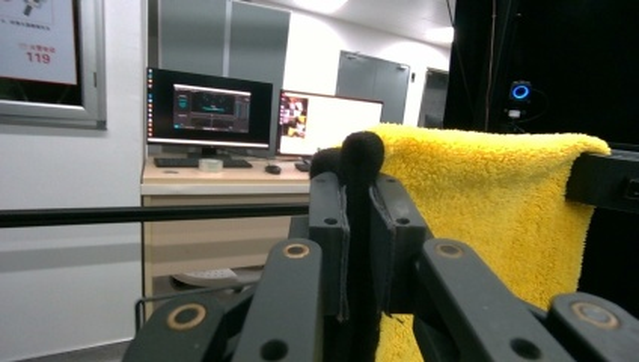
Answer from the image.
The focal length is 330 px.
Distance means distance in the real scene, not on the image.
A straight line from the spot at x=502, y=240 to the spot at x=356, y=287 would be 10.8 cm long.
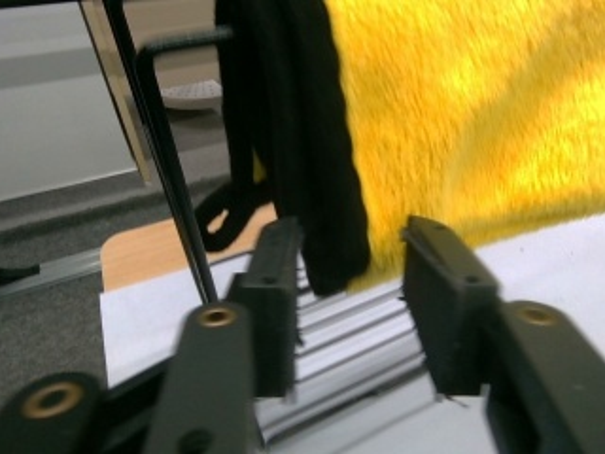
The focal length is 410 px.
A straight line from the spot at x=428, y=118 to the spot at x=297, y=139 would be 3.3 cm long.
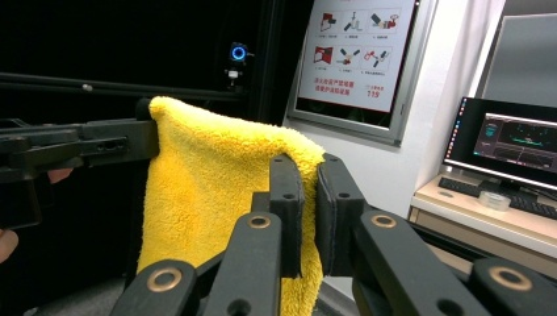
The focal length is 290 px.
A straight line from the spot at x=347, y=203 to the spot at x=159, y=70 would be 117.3 cm long.
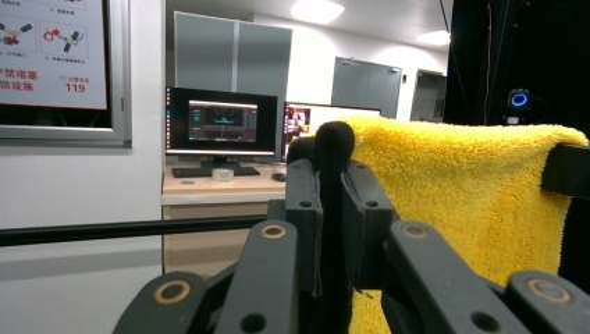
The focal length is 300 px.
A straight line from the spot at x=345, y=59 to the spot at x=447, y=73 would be 394.3 cm long.
